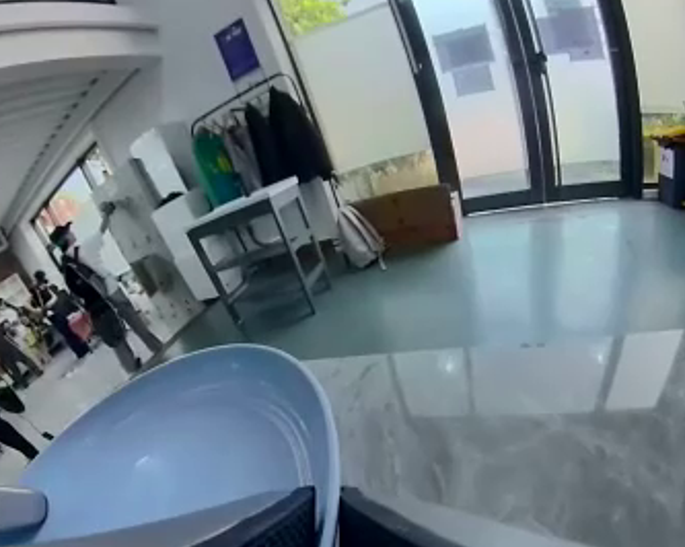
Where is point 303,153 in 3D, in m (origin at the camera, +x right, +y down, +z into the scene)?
(-0.257, -0.818, 2.084)

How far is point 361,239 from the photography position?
219.2 centimetres

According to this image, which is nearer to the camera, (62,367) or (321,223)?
(321,223)

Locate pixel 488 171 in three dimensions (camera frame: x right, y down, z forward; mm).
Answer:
(1145, -833, 2362)

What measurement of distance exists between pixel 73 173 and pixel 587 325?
545.4 centimetres

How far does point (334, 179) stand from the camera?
7.715ft

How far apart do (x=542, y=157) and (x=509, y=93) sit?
52.9cm

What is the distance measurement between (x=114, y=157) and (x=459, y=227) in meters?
3.417

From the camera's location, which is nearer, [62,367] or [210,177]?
[210,177]

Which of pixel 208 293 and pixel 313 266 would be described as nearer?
pixel 313 266

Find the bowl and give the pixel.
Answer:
(167,443)

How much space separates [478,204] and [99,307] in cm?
328.7

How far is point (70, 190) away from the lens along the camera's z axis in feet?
11.744

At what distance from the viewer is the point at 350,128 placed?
2512mm

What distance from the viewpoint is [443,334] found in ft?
4.245

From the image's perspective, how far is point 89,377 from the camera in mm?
2664

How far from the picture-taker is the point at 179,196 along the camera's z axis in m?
2.414

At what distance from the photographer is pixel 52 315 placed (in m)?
3.149
